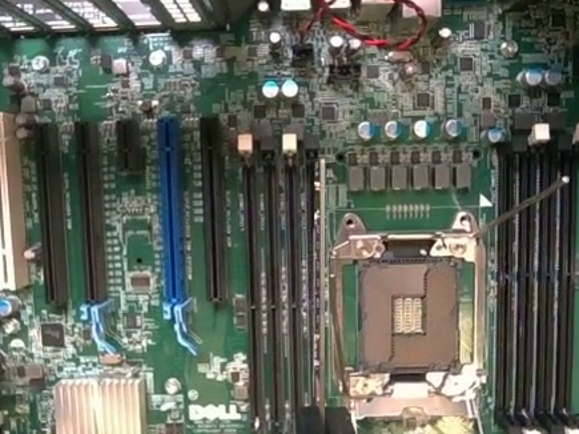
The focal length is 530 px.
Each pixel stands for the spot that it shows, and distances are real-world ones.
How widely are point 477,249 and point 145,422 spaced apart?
19.1 cm

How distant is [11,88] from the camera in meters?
0.252

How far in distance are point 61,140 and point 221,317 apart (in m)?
0.120

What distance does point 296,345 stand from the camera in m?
0.264

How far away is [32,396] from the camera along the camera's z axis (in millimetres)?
270

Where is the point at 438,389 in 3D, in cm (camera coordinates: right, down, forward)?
(7.5, 8.7, 26.1)

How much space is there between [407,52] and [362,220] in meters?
0.084

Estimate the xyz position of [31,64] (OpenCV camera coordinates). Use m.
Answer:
(-0.129, -0.076, 0.258)

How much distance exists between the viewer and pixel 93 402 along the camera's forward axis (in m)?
0.261

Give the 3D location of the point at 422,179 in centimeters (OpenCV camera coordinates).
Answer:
(6.4, -1.8, 25.4)

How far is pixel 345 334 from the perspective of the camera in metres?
0.265

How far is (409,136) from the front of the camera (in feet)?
0.848

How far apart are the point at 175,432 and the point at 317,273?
0.368 feet

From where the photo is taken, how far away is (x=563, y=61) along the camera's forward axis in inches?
10.05

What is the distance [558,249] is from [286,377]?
15.0cm

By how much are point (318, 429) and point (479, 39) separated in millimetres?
209

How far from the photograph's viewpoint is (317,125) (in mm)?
259

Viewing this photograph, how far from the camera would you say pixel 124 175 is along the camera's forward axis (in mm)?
262
